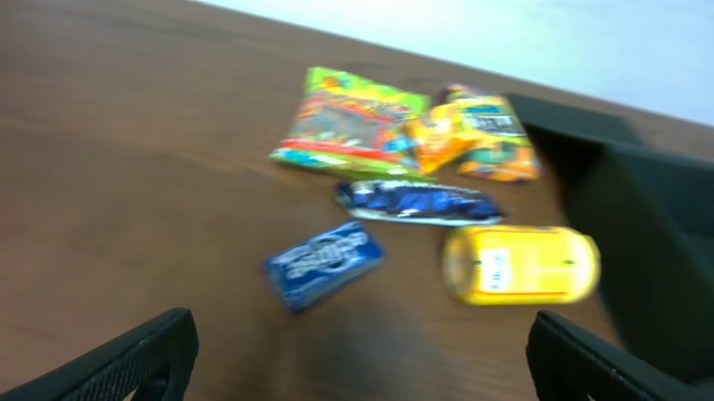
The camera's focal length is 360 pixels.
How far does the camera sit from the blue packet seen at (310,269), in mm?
~240 millimeters

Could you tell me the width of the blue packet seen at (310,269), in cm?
~3.9 centimeters

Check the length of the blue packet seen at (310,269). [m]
~0.077 meters

